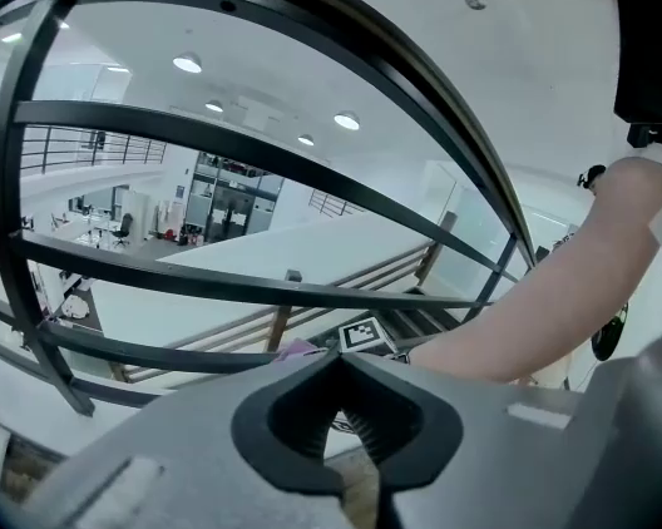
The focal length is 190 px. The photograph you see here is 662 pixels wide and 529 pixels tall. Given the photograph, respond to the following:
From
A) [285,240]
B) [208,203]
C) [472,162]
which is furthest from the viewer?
[208,203]

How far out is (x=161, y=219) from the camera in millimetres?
5476

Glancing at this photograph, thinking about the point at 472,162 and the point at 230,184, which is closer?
the point at 472,162

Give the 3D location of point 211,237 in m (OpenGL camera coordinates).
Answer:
(-4.764, 1.054, -6.798)

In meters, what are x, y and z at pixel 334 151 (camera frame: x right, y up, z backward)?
(0.097, 4.094, -6.194)

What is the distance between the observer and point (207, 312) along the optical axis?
5.818ft

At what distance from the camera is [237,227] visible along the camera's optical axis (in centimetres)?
712.8

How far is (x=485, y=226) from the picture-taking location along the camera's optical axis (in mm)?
3442

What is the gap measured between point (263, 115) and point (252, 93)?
3.519ft

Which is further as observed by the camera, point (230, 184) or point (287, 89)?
point (230, 184)

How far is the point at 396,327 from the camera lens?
91.69 inches

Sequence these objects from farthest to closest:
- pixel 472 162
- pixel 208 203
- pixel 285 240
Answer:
pixel 208 203, pixel 285 240, pixel 472 162

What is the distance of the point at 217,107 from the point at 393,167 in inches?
194.75

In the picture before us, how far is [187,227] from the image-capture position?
6292 millimetres

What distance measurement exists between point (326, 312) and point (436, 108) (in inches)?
90.29

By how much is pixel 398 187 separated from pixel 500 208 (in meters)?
3.792

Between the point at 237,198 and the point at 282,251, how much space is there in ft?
20.483

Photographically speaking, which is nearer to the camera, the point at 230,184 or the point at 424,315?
the point at 424,315

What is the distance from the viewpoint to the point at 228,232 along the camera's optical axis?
7.033 m

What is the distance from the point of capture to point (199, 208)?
6.246 m

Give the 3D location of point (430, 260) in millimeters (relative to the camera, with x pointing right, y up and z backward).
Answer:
(1507, 63, -2659)

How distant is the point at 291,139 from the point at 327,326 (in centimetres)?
652.8

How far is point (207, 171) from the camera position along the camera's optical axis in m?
5.795
